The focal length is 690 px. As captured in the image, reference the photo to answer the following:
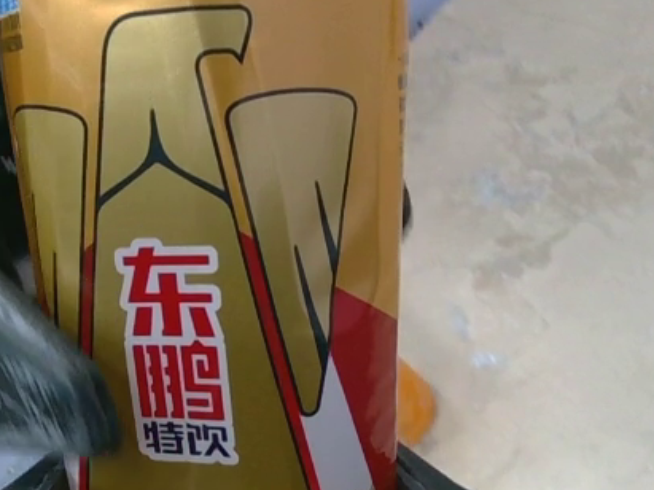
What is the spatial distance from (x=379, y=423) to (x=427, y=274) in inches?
18.33

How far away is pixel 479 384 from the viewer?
1.565ft

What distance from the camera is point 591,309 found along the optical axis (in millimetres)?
465

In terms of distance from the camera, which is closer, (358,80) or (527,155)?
(358,80)

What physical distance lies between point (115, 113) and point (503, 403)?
419 millimetres

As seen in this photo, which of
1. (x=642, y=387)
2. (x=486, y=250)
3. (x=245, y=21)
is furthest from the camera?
(x=486, y=250)

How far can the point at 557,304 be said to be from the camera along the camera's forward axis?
480mm

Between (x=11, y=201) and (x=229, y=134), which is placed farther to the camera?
(x=11, y=201)

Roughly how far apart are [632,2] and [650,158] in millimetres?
166

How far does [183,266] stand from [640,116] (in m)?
0.513

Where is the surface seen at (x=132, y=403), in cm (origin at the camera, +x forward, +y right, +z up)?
(9.0, -2.6, -2.1)

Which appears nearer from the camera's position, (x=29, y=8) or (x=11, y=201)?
(x=29, y=8)

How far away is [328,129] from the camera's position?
0.291ft

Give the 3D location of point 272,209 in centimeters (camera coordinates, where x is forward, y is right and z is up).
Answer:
(8.6, -0.7, 0.4)

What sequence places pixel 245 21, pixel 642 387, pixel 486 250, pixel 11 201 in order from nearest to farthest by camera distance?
pixel 245 21 < pixel 11 201 < pixel 642 387 < pixel 486 250

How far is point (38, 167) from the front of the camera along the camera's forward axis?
3.47 inches

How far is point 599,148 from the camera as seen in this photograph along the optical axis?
21.02 inches

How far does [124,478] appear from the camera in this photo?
93 millimetres

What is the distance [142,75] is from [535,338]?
0.432 m

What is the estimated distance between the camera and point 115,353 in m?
0.090

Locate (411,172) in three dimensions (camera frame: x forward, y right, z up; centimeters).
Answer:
(63.5, 7.3, 6.4)

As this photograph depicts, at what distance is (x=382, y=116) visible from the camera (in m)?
0.094

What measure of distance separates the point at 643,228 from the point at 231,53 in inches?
17.71
